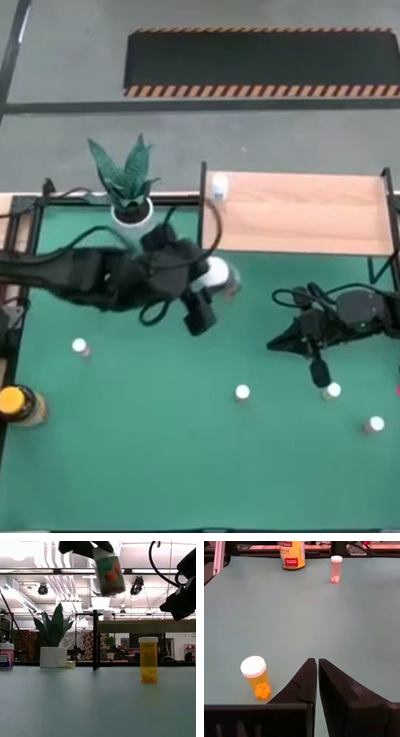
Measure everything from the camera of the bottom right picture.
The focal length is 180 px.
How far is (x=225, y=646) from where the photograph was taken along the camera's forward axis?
0.307 meters

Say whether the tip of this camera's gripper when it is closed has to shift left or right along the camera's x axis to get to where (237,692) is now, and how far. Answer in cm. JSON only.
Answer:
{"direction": "left", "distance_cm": 9.8}

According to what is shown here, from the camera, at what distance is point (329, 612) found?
0.368 m

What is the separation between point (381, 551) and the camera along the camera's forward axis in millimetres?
596

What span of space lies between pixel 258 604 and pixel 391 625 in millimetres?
281

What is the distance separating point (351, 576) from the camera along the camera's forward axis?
0.485 meters

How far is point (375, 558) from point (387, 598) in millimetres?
246

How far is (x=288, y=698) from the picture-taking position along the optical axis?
6.2cm

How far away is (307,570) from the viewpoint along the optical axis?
532 millimetres

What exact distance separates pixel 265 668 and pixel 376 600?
30.7 centimetres

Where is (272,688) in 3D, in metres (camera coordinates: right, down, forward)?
(-0.039, 0.067, 0.241)

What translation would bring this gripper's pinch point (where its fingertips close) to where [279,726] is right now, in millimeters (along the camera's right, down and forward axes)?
(-16, -1, -74)

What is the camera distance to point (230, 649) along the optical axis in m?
0.300

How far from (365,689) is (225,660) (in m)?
0.260

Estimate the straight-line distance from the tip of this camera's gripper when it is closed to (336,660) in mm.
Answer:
169

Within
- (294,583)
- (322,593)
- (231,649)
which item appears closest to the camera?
(231,649)

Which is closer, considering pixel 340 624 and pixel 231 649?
pixel 231 649

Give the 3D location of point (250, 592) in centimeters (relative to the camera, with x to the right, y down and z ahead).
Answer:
(-13.0, -11.7, 44.6)

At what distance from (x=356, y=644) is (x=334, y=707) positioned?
0.774 feet

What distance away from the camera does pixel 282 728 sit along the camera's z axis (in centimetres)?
3.6

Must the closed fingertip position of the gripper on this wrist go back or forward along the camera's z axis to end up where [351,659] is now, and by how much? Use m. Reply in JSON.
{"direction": "forward", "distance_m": 0.162}

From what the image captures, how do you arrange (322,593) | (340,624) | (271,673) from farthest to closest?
(322,593)
(340,624)
(271,673)

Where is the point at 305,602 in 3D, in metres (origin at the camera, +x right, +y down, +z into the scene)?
(0.008, -0.081, 0.400)

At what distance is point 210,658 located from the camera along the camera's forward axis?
287 mm

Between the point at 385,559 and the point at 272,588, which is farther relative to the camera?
the point at 385,559

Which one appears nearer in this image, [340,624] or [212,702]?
[212,702]
